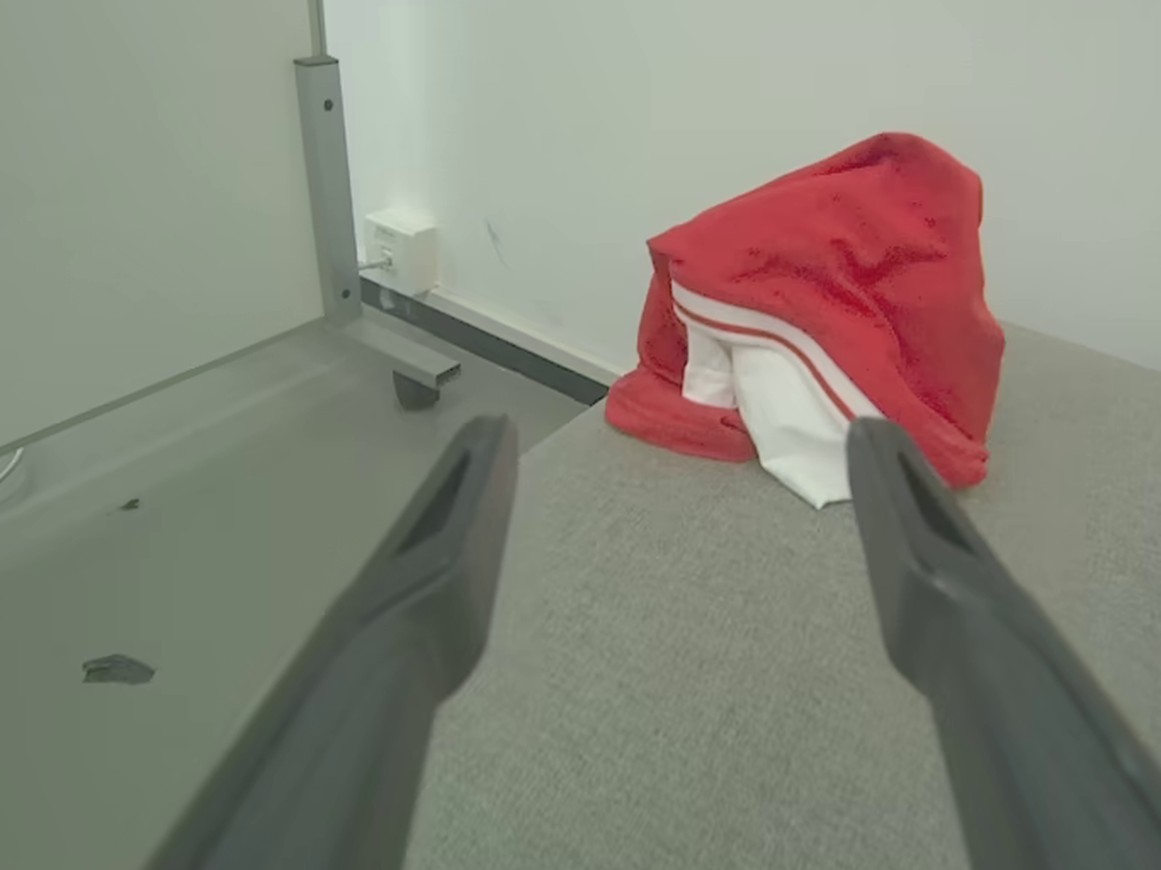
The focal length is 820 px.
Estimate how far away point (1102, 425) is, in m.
0.416
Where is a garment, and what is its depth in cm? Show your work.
Pixel: (821, 325)
Opposite edges: (639, 347), (985, 302)
Size in pixels = √((985 − 639)² + (347 − 302)²) = 349 px
Actual size ≈ 15.8 cm
Distance = focal length × actual size ÷ size in pixels = 820 × 15.8 ÷ 349 = 37.1 cm
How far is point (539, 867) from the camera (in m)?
0.225
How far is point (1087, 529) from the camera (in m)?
0.340
